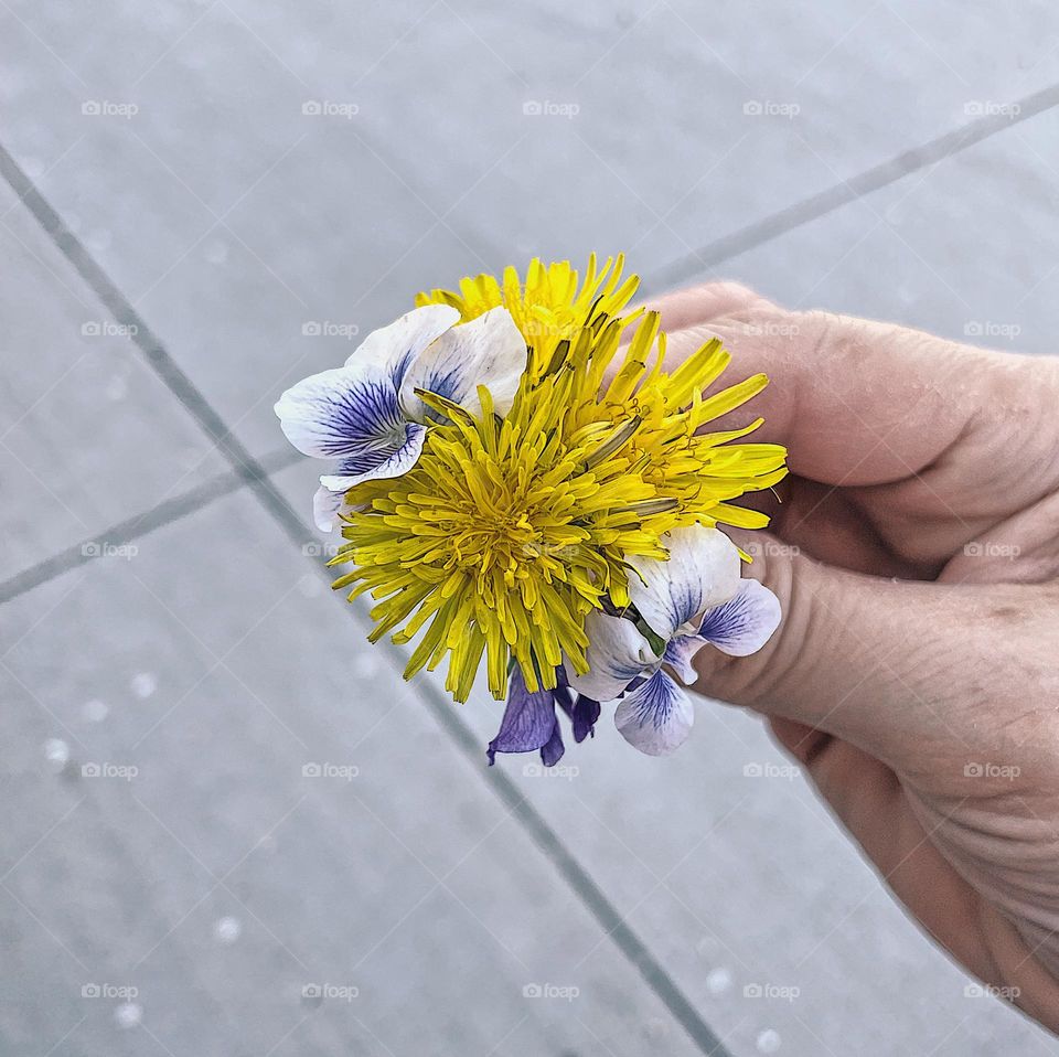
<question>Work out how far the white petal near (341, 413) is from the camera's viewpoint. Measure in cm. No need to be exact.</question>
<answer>Somewhere near 22 centimetres.</answer>
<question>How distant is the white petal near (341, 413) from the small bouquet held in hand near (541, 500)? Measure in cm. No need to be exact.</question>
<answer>It's about 3 centimetres.</answer>
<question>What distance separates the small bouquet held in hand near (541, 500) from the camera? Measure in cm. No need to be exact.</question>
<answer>22 centimetres, roughly.</answer>
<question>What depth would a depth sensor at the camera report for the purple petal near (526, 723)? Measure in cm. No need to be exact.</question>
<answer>Around 23 centimetres.</answer>
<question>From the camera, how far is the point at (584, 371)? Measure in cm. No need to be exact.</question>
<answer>Its depth is about 22 centimetres.</answer>
